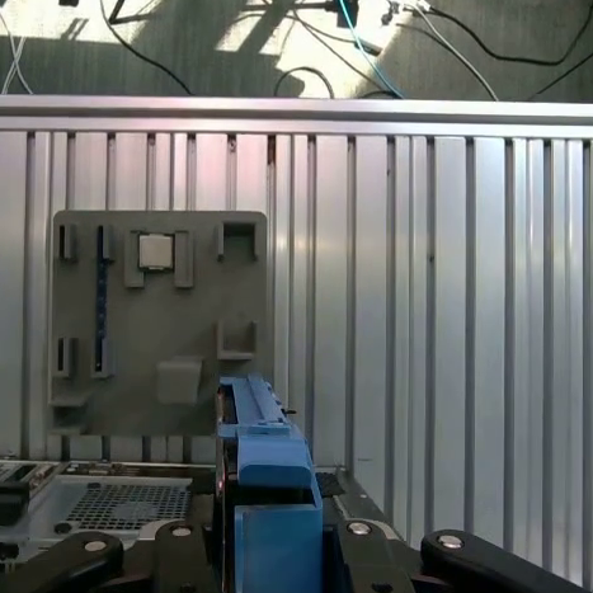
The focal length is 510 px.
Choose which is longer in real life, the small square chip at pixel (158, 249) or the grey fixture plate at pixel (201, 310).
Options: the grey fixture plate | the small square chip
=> the grey fixture plate
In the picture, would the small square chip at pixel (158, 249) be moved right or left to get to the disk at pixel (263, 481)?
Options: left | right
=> right
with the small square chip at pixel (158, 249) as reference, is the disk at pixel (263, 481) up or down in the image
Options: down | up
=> down
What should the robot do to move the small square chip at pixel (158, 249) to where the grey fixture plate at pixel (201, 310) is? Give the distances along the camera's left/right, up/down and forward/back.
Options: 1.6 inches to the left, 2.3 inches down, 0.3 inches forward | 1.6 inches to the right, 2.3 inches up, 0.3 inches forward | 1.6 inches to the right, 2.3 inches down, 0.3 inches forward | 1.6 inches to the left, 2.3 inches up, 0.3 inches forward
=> 1.6 inches to the right, 2.3 inches down, 0.3 inches forward
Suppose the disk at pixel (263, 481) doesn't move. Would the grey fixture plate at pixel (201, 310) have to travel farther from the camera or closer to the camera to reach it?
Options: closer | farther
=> closer
